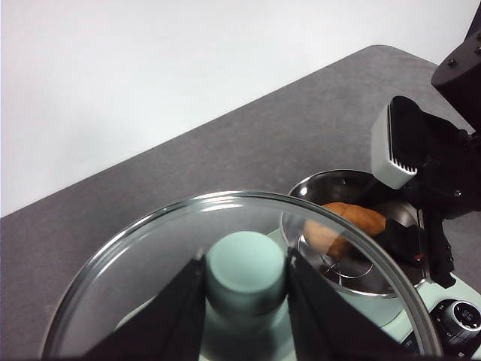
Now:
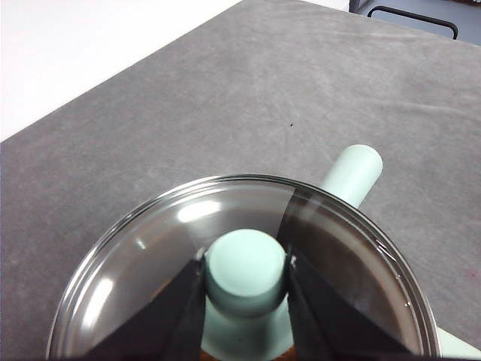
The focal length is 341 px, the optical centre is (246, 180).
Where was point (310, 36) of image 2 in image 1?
[413, 85]
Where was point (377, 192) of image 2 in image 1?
hidden
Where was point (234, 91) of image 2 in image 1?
[347, 119]
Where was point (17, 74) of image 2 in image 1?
[216, 88]
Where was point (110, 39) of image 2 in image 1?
[269, 72]
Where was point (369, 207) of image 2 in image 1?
hidden
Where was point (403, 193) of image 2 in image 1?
hidden
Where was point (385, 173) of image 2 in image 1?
hidden
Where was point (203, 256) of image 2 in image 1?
on the gripper
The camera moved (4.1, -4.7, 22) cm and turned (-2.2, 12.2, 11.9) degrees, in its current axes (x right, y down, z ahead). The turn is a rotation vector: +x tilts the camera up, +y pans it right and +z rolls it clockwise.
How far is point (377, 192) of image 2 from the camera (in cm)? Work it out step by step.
Match in image 1: hidden, so can't triangulate
Depth by eye: about 37.8 cm
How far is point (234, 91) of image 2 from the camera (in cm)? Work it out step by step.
Match in image 1: (347, 119)
Lens distortion: small
Corrected for the turn = (347, 119) rotated by (2.2, -12.2, -11.9) degrees = (257, 96)
Disparity in x = 257 - 234 = 23 px
Pixels from centre = 257 - 246 = 11 px
Depth = (focal length * move right - pixels from centre * move ahead) / disparity = (341 * 4.1 - 11 * 22) / 23 = (1398.1 - 242) / 23 = 1156.1 / 23 = 50.3 cm
